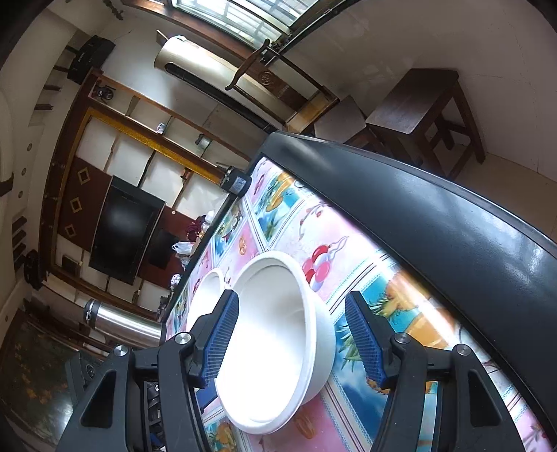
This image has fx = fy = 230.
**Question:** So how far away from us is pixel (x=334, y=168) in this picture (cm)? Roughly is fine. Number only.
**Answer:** 26

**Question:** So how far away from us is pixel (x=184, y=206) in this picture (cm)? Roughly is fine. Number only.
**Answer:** 234

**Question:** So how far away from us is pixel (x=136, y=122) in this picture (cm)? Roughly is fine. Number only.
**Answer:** 172

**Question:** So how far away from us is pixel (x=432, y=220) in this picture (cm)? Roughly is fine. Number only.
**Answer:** 13

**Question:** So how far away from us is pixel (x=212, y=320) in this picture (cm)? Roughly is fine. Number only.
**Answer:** 9

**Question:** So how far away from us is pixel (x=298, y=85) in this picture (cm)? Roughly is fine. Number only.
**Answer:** 132

